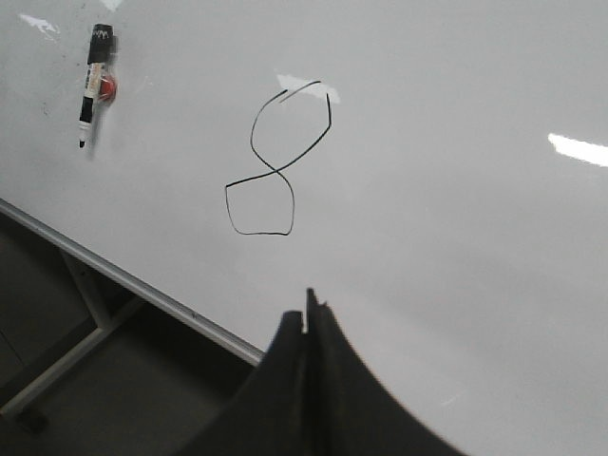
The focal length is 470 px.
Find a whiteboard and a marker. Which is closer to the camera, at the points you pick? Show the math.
Whiteboard: pixel (448, 233), depth ≈ 36.0 cm
Marker: pixel (102, 38), depth ≈ 51.4 cm
Comparison: 36.0 < 51.4
Closer: whiteboard
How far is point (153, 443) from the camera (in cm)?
108.5
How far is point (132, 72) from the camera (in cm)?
53.3
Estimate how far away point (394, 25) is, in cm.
37.5
